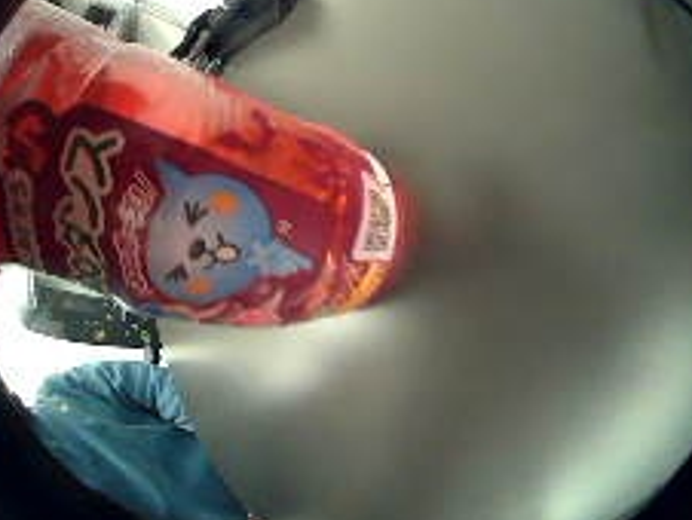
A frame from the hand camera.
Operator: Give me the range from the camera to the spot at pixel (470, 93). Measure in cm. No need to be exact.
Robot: About 5 centimetres.
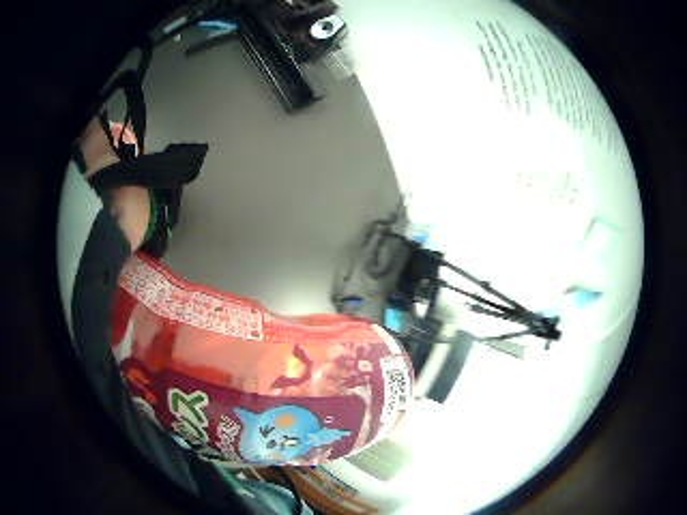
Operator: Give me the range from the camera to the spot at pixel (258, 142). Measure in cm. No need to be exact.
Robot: About 19 centimetres.
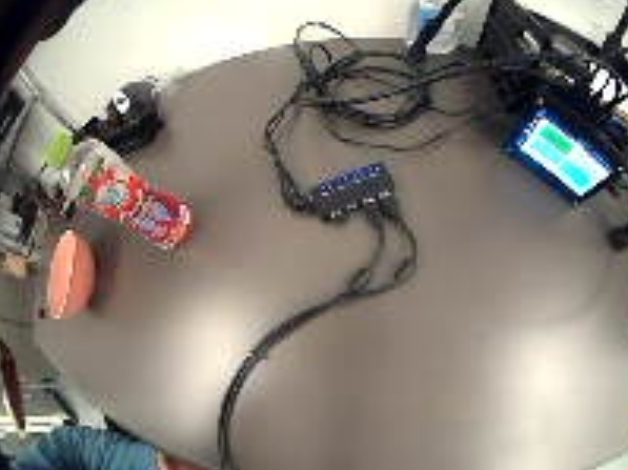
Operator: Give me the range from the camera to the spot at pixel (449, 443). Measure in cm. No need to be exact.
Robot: About 15 centimetres.
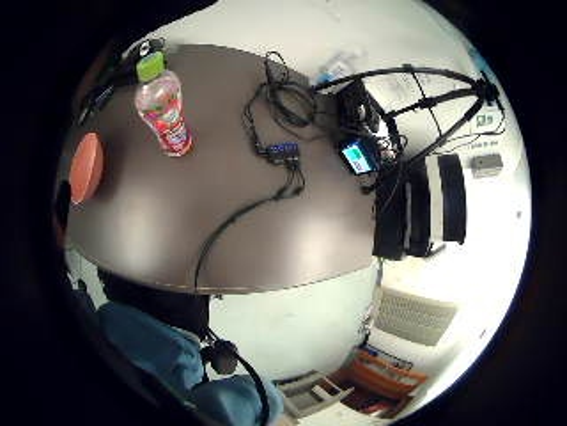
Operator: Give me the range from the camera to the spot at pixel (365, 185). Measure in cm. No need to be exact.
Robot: About 48 centimetres.
